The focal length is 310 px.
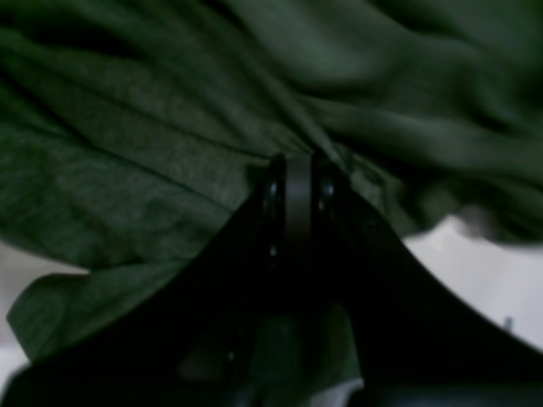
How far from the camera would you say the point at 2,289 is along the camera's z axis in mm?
140

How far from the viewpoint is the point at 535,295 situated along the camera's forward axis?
0.371 ft

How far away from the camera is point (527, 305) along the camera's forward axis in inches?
4.52

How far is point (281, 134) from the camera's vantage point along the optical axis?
0.11m

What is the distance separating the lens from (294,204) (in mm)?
95

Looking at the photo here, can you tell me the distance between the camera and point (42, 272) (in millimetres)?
131

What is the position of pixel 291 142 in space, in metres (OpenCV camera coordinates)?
(0.008, -0.023, 0.114)

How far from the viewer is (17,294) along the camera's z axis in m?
0.14

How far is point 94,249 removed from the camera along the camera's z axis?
0.411ft

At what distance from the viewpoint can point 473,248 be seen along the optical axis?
109 millimetres
